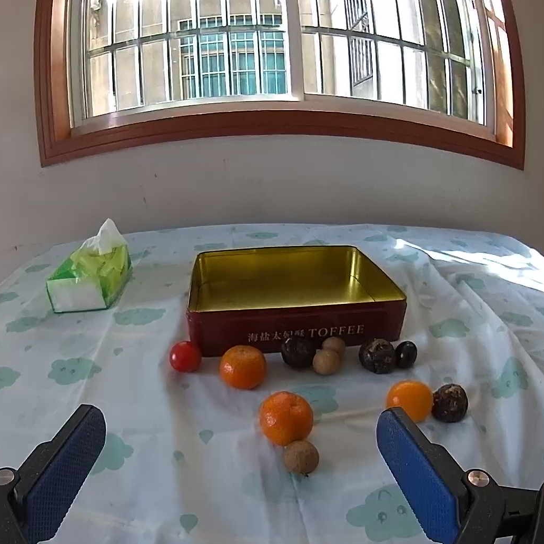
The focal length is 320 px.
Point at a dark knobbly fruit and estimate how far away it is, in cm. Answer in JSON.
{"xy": [377, 354], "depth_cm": 28.6}
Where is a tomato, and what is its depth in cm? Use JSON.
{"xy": [184, 356], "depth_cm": 29.9}
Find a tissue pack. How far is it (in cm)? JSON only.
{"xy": [94, 276], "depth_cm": 40.7}
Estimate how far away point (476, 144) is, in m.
0.677
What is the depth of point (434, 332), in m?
0.341
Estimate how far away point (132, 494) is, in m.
0.191
